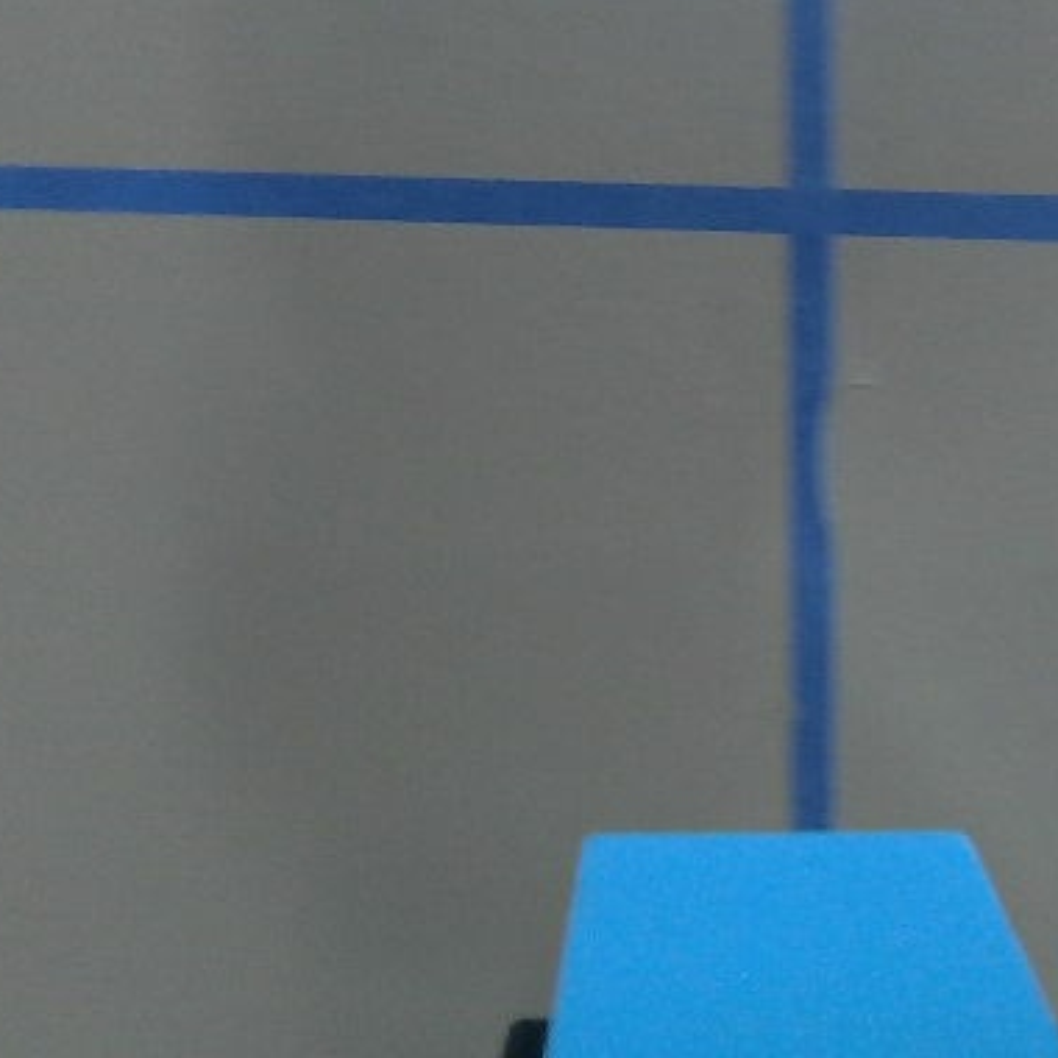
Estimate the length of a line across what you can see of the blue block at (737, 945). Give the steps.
Real span ≈ 4.4 cm
Edge pixels: (566, 945), (1020, 945)
Apparent span = 1020 - 566 = 454 px
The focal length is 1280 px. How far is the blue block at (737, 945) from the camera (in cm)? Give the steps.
Depth = focal length · real span / apparent span = 1280 · 4.4 / 454 = 12.4 cm
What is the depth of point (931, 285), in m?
0.275
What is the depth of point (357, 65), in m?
0.276
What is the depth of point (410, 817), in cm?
29.1
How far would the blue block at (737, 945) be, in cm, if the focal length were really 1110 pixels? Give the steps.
Depth = focal length · real span / apparent span = 1110 · 4.4 / 454 = 10.8 cm
